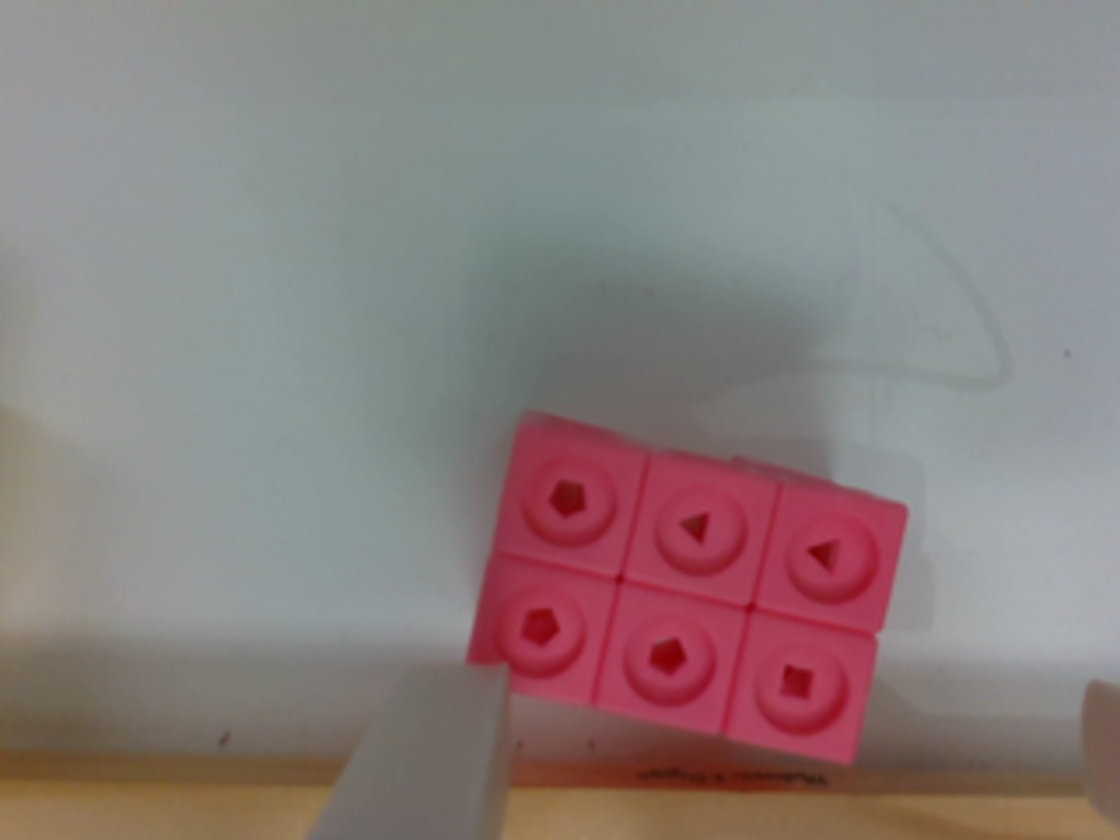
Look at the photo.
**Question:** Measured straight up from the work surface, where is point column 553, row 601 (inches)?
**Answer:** ~1.4 inches

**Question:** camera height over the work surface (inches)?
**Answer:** ~7.6 inches

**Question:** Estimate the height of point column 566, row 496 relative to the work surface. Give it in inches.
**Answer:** ~1.2 inches

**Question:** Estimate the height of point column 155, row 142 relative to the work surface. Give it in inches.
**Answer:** ~0.0 inches

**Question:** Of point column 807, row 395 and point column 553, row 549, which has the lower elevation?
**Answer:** point column 807, row 395

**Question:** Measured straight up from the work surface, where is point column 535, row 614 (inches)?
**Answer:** ~1.3 inches

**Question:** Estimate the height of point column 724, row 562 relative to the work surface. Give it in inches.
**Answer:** ~1.4 inches

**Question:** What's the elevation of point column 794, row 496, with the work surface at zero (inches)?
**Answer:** ~1.5 inches

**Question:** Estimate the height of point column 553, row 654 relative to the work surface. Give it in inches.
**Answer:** ~1.4 inches

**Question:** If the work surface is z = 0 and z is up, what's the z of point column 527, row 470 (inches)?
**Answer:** ~1.4 inches

